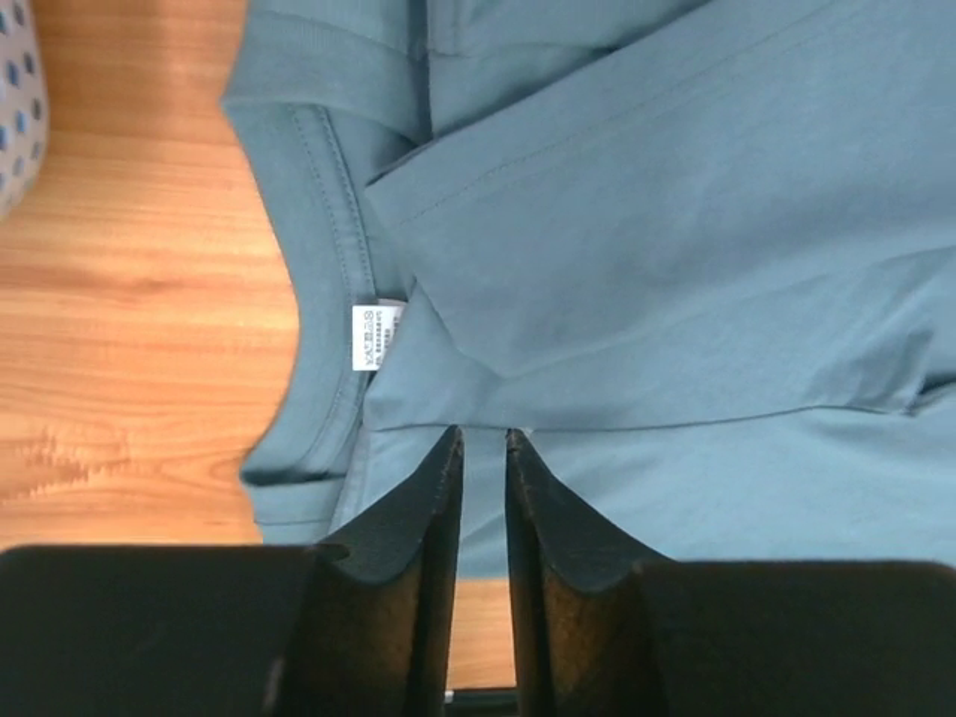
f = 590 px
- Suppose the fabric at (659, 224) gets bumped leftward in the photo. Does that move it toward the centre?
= yes
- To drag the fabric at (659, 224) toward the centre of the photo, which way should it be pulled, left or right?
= left
